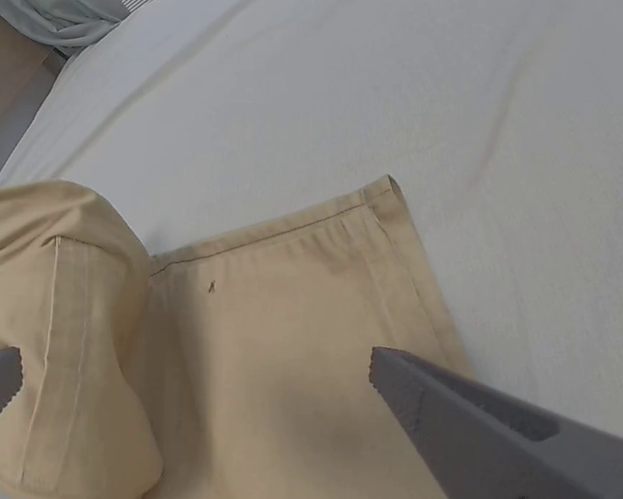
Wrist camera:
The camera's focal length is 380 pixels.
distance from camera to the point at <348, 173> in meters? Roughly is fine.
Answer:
About 0.30 m
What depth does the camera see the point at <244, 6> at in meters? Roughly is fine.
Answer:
About 0.55 m
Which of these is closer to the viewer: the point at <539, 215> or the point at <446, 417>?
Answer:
The point at <446, 417>
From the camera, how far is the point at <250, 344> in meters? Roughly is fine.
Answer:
About 0.27 m
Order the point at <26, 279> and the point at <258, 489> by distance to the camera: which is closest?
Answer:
The point at <26, 279>
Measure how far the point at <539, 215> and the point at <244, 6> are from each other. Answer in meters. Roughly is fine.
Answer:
About 0.56 m
